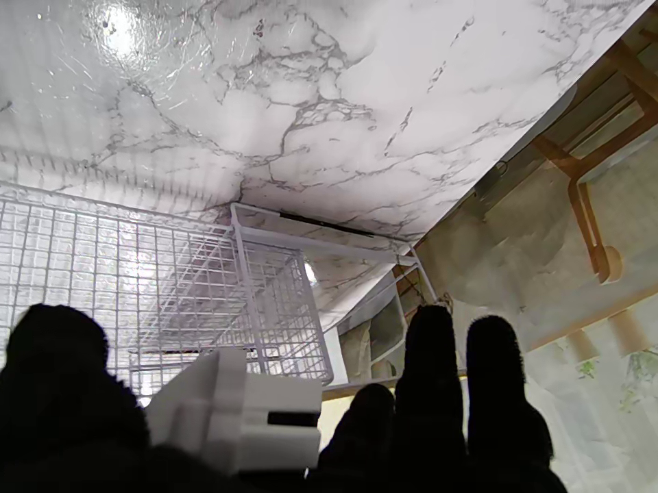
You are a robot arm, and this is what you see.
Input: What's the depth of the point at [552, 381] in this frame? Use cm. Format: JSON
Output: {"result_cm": 50.8}
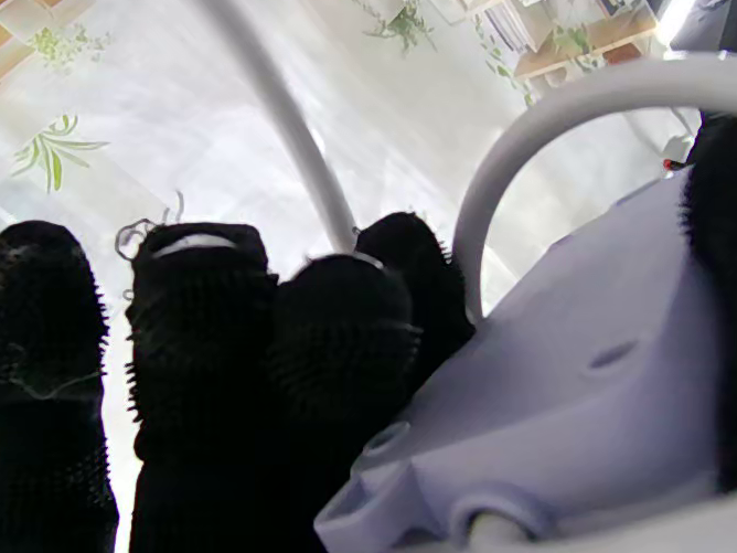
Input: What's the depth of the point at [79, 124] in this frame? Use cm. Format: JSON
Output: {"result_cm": 56.4}
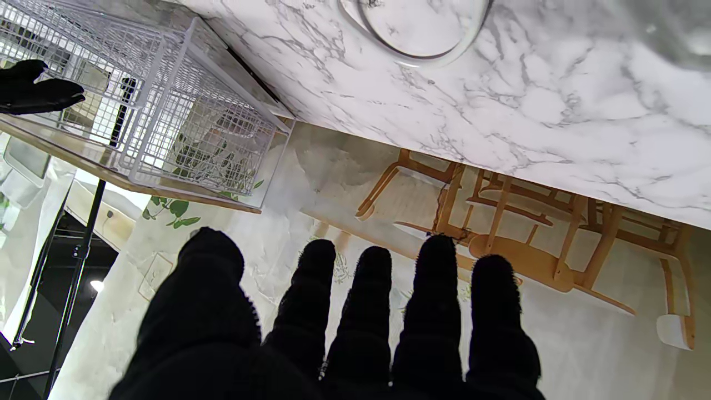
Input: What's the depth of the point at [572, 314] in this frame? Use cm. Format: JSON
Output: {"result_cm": 50.3}
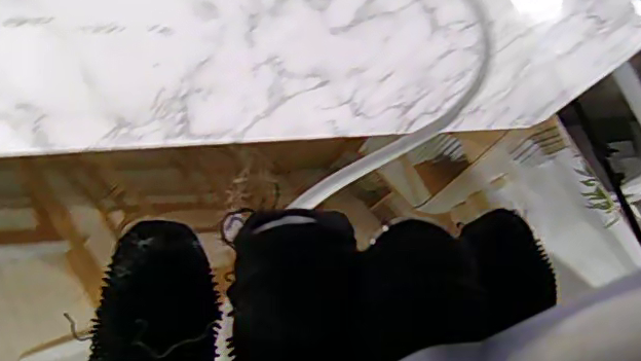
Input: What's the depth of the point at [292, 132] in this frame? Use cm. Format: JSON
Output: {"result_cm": 59.5}
